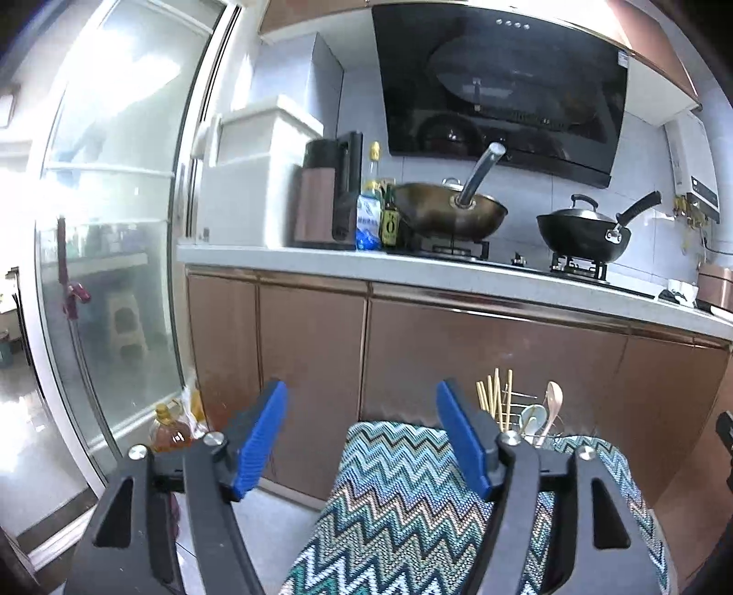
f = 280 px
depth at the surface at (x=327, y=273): 54 cm.
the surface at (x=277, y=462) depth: 72 cm.
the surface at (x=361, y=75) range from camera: 94 cm.
